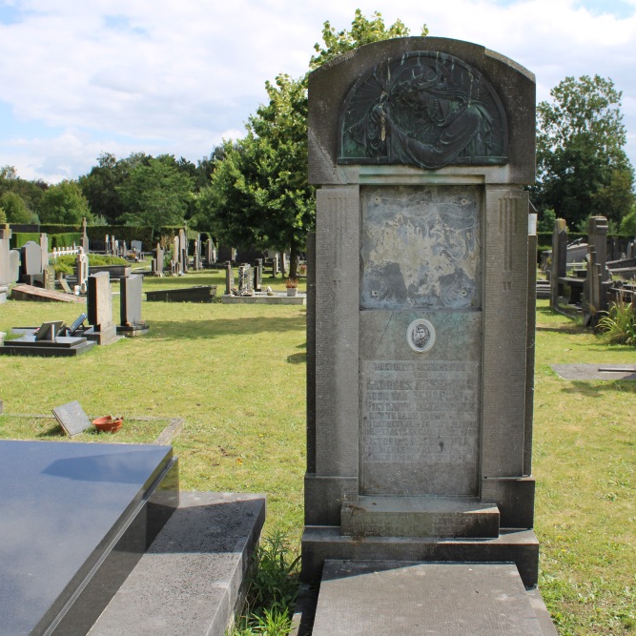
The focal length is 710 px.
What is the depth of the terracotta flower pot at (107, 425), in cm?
768.4
